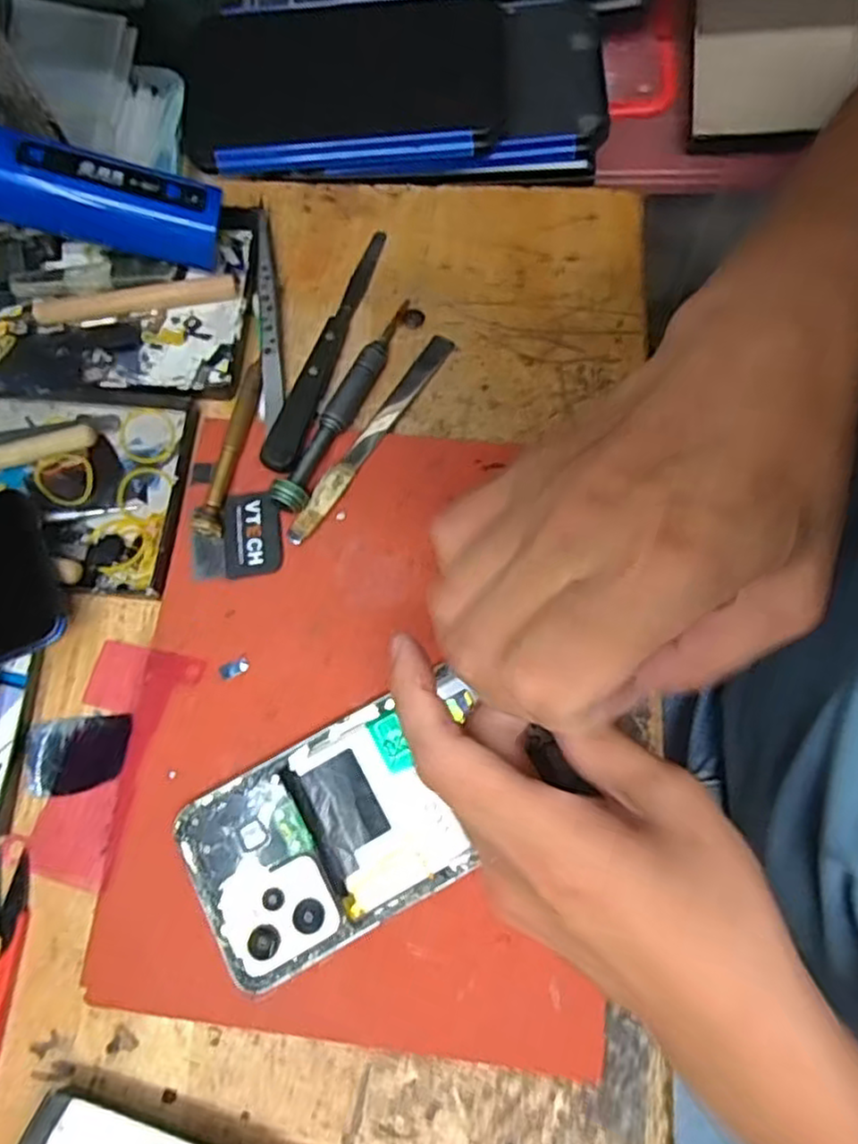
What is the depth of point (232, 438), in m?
0.33
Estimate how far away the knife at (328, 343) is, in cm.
35.0
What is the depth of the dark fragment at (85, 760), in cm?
30.7
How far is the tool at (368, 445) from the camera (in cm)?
33.8
